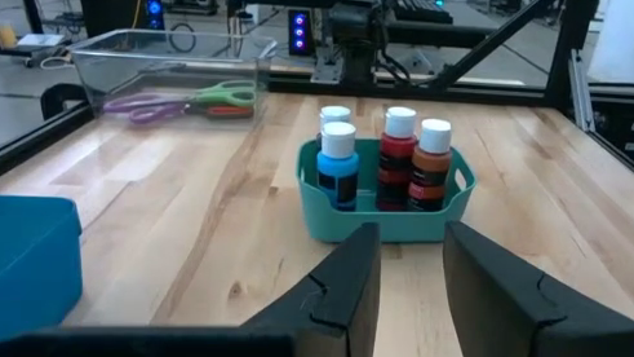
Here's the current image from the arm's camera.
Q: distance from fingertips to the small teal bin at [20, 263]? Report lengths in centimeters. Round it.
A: 24
